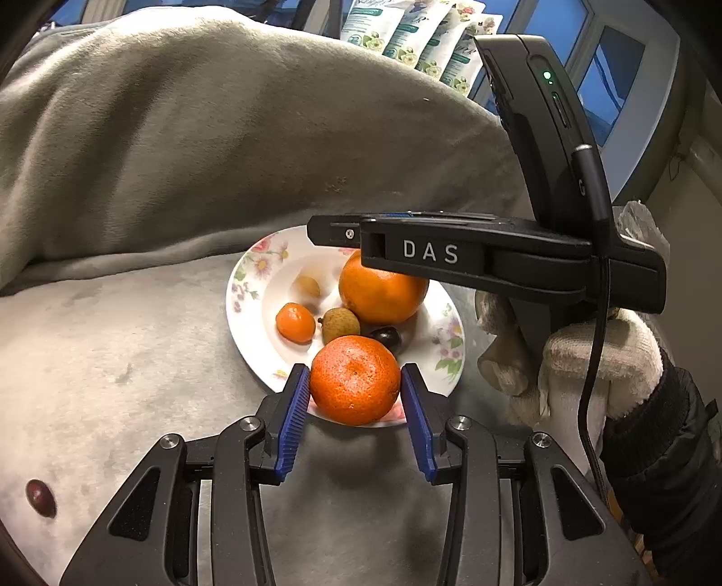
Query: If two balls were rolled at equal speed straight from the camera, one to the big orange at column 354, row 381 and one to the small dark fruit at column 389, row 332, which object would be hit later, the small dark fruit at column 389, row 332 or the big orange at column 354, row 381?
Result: The small dark fruit.
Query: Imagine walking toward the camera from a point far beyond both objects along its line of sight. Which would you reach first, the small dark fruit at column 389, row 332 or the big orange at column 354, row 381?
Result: The small dark fruit.
